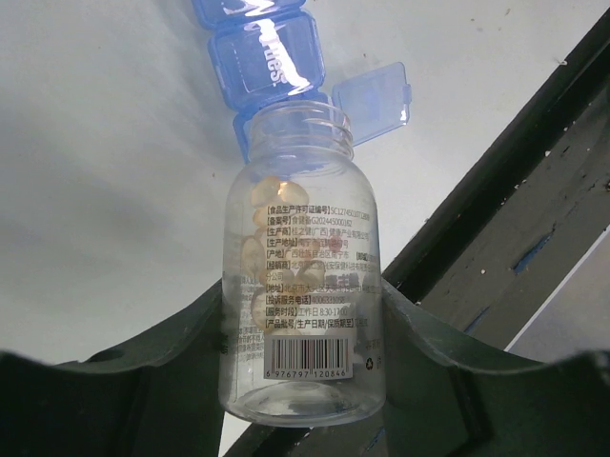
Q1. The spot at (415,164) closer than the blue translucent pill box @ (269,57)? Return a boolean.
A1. false

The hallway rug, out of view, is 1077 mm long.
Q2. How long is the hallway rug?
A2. 1077 mm

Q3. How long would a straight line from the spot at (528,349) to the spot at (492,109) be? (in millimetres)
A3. around 230 millimetres

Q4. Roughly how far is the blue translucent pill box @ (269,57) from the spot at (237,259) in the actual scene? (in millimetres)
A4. around 75 millimetres

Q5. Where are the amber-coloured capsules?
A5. inside the clear bottle

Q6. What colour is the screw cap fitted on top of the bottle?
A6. There is no cap on the bottle; its mouth is open.

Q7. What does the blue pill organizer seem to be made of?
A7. translucent plastic

